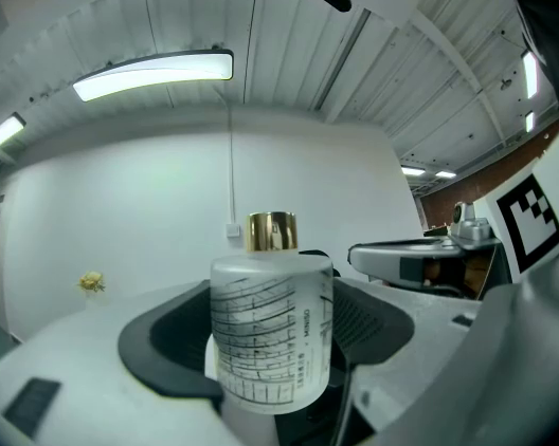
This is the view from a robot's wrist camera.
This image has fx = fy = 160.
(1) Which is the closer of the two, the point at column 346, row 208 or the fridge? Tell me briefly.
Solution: I don't see a fridge.
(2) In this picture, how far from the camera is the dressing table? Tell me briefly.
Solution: I don't see any dressing table in this image.
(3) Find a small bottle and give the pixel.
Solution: column 269, row 333
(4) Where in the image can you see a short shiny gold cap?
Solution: column 272, row 231
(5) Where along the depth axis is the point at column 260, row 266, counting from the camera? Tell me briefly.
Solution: The point at column 260, row 266 sits about 3.4 inches away.
